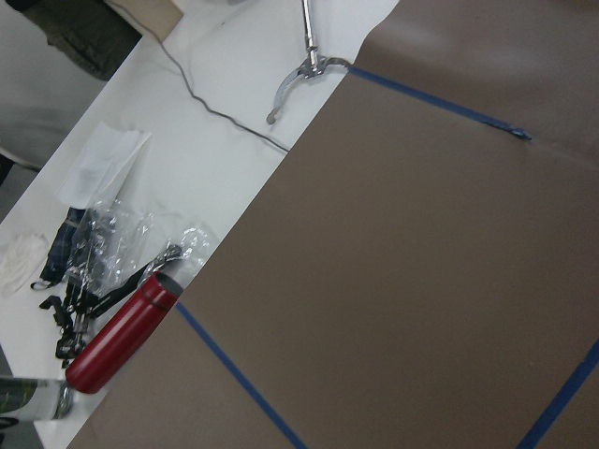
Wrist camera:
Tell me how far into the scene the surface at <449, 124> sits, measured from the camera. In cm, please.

49.2cm.

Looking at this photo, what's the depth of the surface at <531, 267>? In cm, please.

40.4cm.

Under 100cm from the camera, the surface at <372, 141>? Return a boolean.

True

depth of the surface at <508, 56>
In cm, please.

48.7cm.

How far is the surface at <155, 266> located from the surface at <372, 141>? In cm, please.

42.4cm.

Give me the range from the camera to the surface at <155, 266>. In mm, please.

734mm.

